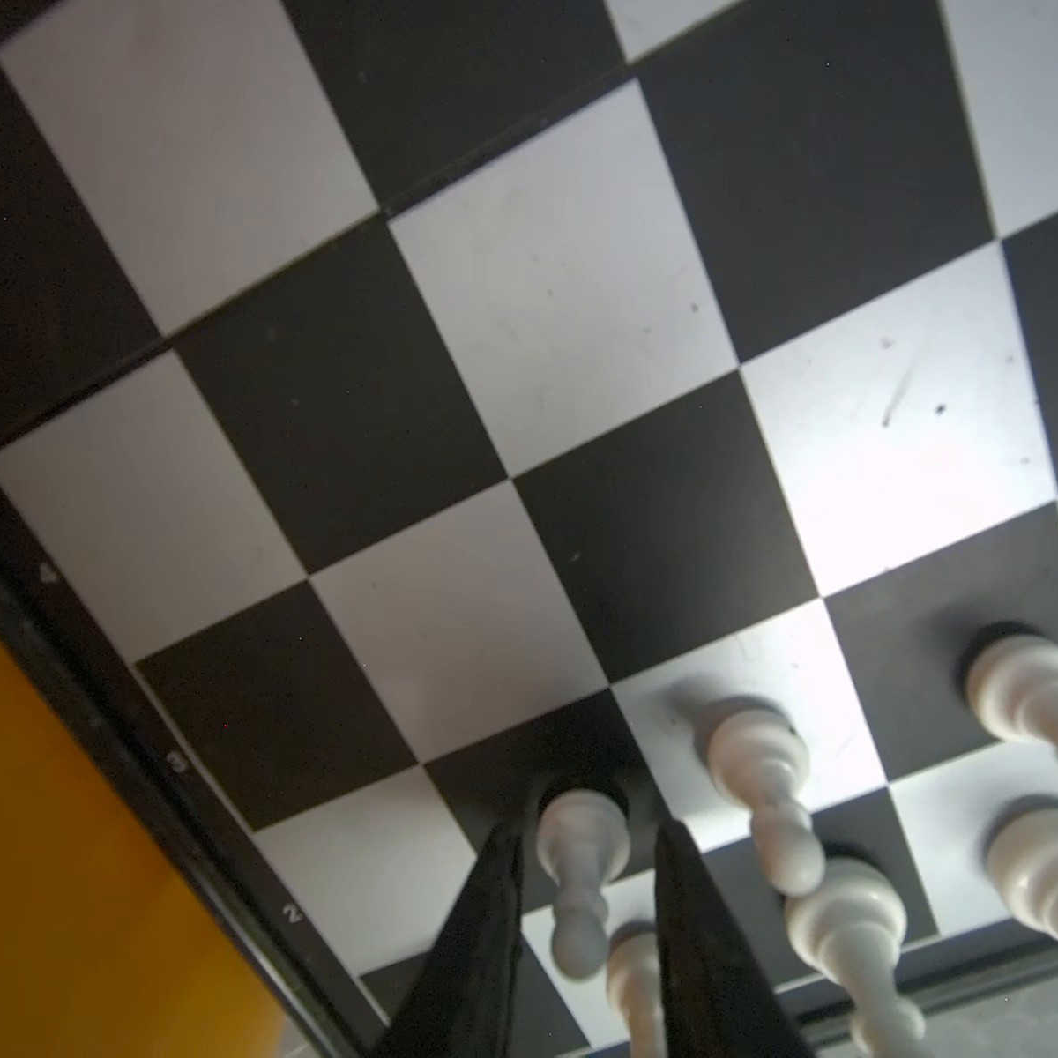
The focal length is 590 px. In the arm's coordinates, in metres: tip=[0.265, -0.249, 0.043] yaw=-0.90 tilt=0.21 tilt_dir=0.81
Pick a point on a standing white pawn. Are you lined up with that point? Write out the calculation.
Standing white pawn: pixel (582, 838)
Spot straight below the gripper: (586, 862)
Error right in the image ≈ -0.001 m
Error up in the image ≈ 0.002 m
Image right, in the arm's axes = (cos(yaw), sin(yaw)) = (cos(-0.90), sin(-0.90)) = (0.622, -0.783)
Image up, in the arm's axes = (-sin(yaw), cos(yaw)) = (0.783, 0.622)
Move = error right · image right + error up · image up = -0.001 · (0.622, -0.783) + 0.002 · (0.783, 0.622) = (0.001, 0.002) m
Target = tip + move = (0.265, -0.249) + (0.001, 0.002) = (0.266, -0.247) m
Length of the move = √(0.001² + 0.002²) = 0.002 m
Lined up (within 0.02 m)? 0.002 < 0.02, so yes
